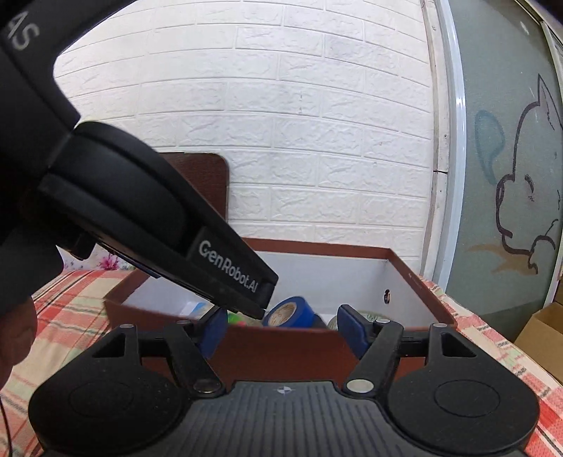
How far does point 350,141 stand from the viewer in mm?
512

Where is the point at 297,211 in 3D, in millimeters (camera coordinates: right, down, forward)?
(21, -74, 534)

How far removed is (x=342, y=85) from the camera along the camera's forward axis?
0.48 metres

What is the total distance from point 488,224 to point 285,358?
0.74 metres

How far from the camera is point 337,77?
0.47 metres

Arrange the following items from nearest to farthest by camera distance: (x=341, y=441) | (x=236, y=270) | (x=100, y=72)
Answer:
(x=341, y=441), (x=236, y=270), (x=100, y=72)

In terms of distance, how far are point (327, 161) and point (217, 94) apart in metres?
0.27

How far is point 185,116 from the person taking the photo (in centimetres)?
45.1

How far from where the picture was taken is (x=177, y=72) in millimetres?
421

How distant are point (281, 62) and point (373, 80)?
212 mm

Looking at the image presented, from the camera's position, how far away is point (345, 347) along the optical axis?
0.538 feet

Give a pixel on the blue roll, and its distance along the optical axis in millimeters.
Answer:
(290, 312), 270 millimeters

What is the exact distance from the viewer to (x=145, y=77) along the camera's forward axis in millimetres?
410

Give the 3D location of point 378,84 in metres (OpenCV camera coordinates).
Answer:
(0.210, -0.371, 0.486)

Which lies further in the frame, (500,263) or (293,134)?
(500,263)

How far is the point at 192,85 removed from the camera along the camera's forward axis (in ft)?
1.43

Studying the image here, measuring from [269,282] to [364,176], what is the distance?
50.4cm

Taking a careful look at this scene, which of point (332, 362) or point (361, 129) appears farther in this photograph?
point (361, 129)
